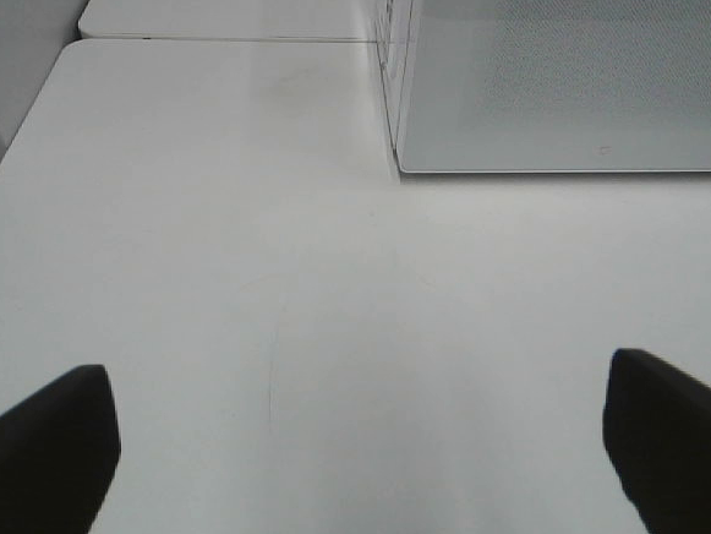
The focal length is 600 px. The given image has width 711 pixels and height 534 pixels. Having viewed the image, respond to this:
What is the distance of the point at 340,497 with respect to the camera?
0.364 m

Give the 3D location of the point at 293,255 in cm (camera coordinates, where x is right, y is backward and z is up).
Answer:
(-5.0, -48.3, 0.9)

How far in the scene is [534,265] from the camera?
0.486 m

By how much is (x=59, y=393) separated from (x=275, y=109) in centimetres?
53.5

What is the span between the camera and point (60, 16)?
656mm

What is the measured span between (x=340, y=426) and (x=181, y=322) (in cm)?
13.9

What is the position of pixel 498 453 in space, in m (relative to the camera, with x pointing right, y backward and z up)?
(0.089, -0.385, -0.116)

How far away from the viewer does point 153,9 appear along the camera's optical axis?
2.375ft

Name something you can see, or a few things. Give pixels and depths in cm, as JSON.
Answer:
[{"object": "white wall", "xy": [16, 43], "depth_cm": 56.0}]

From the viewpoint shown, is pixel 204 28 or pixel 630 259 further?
pixel 204 28

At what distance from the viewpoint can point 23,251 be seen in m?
0.475

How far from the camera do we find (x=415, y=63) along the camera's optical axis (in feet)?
1.464

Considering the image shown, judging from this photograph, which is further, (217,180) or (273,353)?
(217,180)

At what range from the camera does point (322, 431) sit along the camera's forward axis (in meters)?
0.390

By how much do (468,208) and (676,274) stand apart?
171mm

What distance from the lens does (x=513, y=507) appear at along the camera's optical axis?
14.35 inches

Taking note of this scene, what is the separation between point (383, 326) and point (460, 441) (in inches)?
3.82

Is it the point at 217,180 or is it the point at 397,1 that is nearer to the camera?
the point at 397,1
